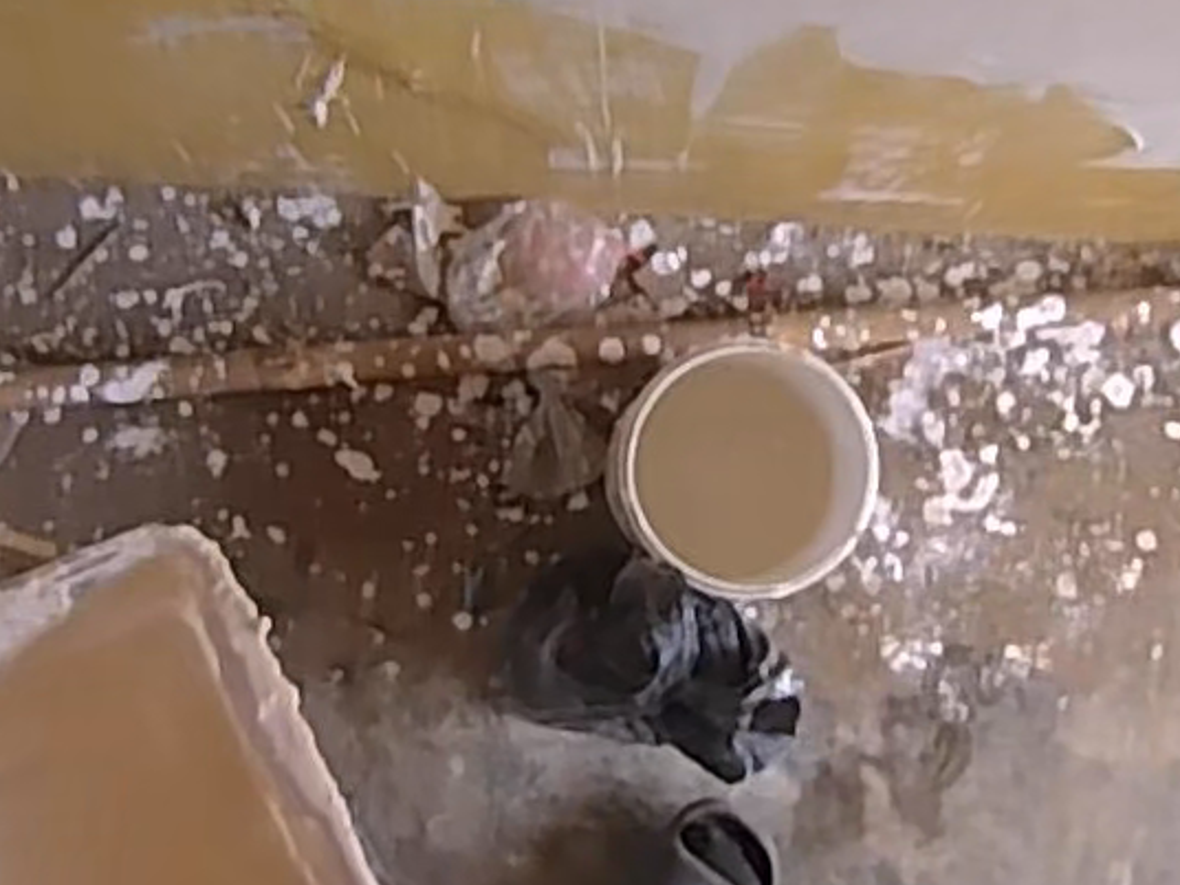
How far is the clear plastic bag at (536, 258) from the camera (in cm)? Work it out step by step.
Endpoints: (444, 271), (630, 255)
True size ≈ 15.6 cm
Size in the image = √((630 − 444)² + (271 − 255)²) = 187 px
Focal length ≈ 1400 px
Distance = focal length × true size / size in the image = 1400 × 15.6 / 187 = 116.8 cm
